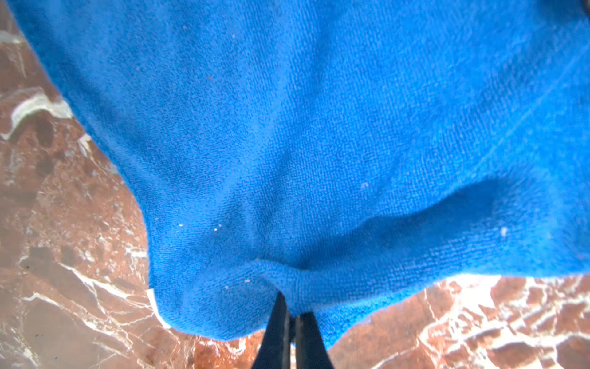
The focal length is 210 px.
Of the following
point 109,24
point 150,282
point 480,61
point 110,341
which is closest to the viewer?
point 480,61

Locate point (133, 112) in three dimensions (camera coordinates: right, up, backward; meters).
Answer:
(-0.080, 0.033, -0.103)

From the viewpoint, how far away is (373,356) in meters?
0.135

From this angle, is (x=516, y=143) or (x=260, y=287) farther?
(x=260, y=287)

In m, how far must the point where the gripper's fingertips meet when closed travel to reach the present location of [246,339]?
0.082

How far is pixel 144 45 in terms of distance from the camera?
0.307 feet

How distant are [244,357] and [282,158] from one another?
147 millimetres

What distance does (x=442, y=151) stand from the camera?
0.254 feet

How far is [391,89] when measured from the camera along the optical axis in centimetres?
7.9

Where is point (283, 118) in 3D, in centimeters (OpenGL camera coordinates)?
(-0.4, 2.6, -8.8)

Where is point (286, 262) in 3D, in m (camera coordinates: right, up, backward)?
(-0.003, -0.035, -0.100)

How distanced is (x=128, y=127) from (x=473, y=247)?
15.8cm

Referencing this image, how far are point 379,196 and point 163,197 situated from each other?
0.109 meters

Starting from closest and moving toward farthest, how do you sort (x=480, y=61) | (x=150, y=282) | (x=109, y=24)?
(x=480, y=61), (x=109, y=24), (x=150, y=282)

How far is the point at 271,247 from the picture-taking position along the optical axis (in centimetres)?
10.2

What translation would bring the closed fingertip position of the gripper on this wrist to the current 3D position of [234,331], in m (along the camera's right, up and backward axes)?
(-0.030, -0.020, -0.012)

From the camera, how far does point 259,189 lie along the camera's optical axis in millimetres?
98

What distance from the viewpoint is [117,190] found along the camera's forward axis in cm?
12.7

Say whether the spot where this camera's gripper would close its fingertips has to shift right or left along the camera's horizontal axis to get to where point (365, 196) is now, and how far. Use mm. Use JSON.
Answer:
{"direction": "right", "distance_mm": 32}

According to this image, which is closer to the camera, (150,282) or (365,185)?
(365,185)

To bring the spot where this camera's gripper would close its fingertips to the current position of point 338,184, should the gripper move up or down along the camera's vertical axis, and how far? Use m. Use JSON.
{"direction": "up", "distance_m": 0.051}

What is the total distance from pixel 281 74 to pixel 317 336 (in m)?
0.090

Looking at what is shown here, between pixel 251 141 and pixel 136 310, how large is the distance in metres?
0.158

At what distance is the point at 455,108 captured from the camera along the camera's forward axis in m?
0.075

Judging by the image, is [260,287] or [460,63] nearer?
[460,63]

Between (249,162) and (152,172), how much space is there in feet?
0.182

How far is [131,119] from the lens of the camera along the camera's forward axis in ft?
0.341
